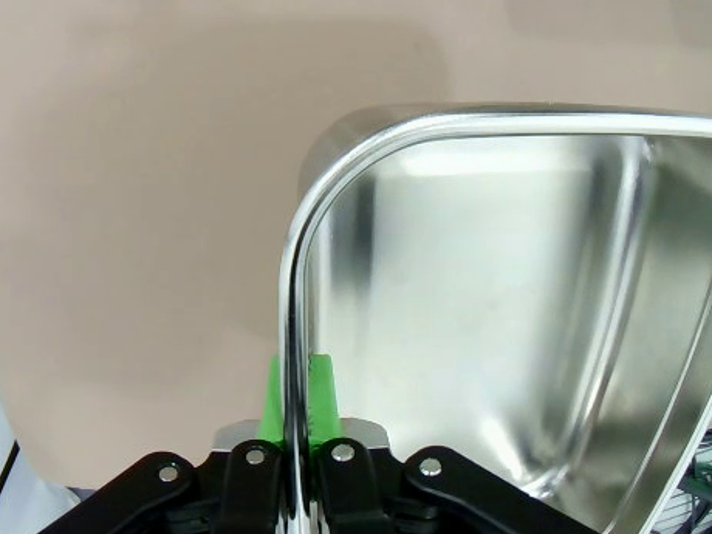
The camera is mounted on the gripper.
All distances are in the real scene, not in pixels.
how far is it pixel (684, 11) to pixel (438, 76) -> Looks like 18 cm.
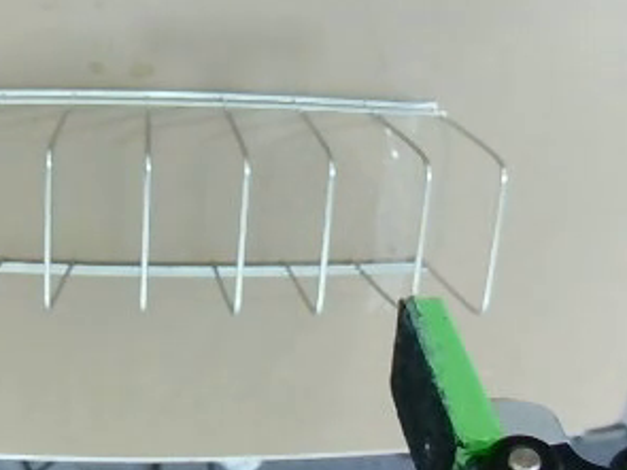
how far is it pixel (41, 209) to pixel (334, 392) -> Looks like 19 cm.
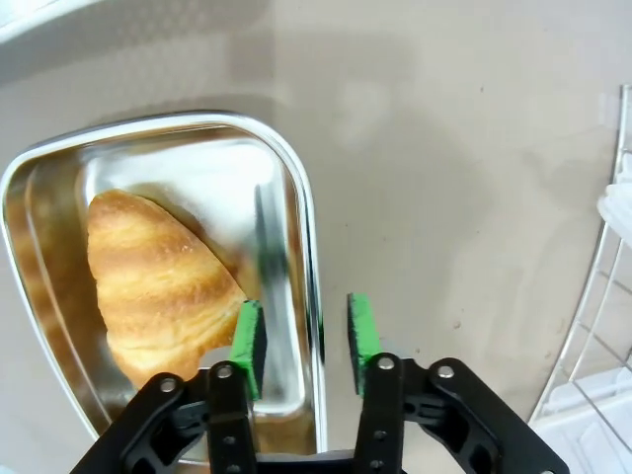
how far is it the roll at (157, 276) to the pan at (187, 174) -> Looks like 5 cm.
